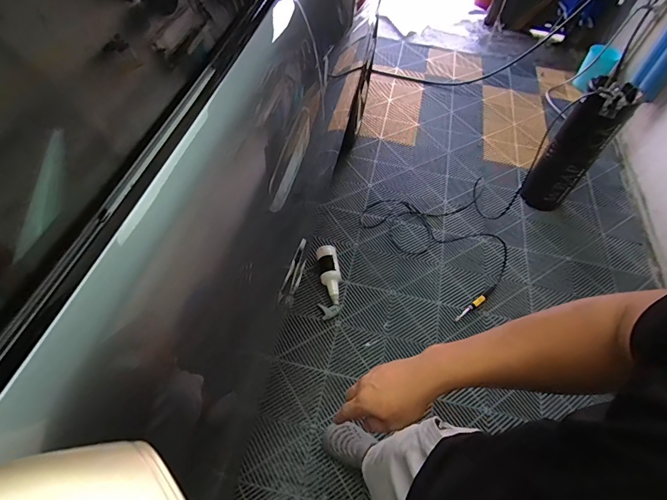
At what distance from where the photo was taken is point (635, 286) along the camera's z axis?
1.639m

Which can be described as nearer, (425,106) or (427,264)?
(427,264)

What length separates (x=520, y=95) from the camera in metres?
2.330

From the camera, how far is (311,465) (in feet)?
3.893

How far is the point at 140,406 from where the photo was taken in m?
1.119

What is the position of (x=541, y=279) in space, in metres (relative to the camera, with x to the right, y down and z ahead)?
(0.874, 0.124, 1.610)

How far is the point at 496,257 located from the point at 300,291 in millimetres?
838

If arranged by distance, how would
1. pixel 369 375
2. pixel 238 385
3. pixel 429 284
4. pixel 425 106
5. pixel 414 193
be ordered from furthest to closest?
pixel 425 106, pixel 414 193, pixel 429 284, pixel 238 385, pixel 369 375

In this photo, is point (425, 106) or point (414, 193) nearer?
point (414, 193)

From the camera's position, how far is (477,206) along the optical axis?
1762 millimetres

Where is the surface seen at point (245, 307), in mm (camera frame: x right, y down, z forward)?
(-327, 214, 1423)

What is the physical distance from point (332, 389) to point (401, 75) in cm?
198.8

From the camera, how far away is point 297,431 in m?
1.231

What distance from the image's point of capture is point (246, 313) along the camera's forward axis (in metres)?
1.408

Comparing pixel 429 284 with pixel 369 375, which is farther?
pixel 429 284

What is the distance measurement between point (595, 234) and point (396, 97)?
1294mm

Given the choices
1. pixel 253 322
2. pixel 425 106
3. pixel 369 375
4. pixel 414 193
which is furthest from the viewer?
pixel 425 106

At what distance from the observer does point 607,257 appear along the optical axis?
1704 mm

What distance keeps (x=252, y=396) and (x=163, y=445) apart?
0.286 m

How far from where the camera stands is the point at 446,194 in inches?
72.13

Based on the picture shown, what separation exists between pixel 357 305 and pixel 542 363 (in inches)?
44.30

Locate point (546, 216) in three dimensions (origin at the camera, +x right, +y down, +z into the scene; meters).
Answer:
(0.966, -0.150, 1.734)

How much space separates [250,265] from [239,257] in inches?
2.03
